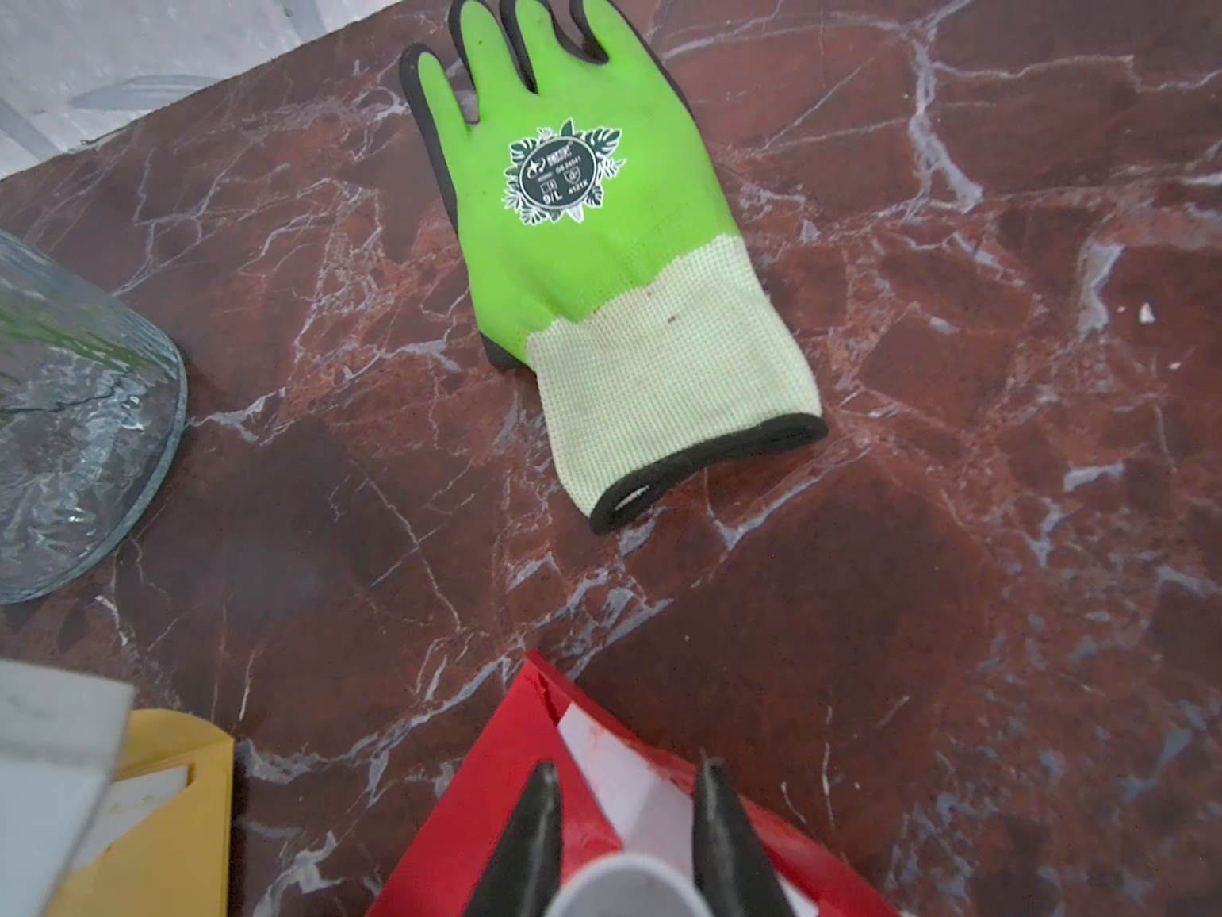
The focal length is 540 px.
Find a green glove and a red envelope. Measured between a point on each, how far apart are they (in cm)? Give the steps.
Green glove: at (618, 292), depth: about 18.1 cm
Red envelope: at (427, 890), depth: about 14.1 cm
Difference across the image: about 16.7 cm
Depth difference = 18.1 - 14.1 = 4.0 cm
Total distance = sqrt(difference across the image^2 + depth difference^2) = sqrt(16.7^2 + 4.0^2) = 17.2 cm
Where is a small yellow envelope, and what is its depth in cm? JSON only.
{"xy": [147, 900], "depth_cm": 15.8}
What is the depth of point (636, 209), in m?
0.186
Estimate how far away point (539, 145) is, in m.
0.200
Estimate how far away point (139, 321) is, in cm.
22.3
